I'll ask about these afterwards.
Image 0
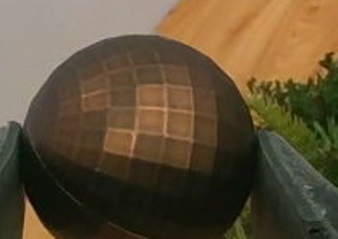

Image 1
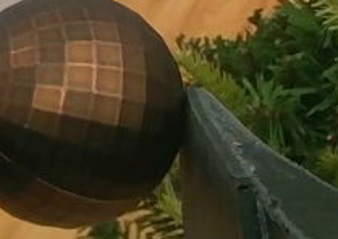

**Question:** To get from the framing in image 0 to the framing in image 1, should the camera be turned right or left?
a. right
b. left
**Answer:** a.

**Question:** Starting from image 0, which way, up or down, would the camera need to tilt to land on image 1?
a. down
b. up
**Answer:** a.

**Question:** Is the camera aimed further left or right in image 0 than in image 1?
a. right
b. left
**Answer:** b.

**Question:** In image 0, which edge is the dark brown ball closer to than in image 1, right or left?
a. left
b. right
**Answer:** b.

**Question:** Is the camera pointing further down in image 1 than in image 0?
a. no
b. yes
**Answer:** b.

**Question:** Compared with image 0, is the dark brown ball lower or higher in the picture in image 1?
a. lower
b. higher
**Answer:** b.

